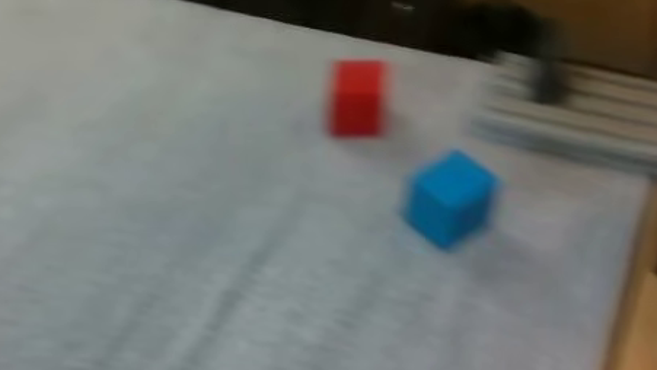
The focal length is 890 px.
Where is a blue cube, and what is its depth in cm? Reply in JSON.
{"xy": [449, 197], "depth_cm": 47.2}
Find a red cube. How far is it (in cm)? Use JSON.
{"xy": [356, 98], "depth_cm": 53.4}
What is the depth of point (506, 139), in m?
0.554
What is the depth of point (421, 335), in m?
0.461
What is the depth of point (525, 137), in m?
0.562
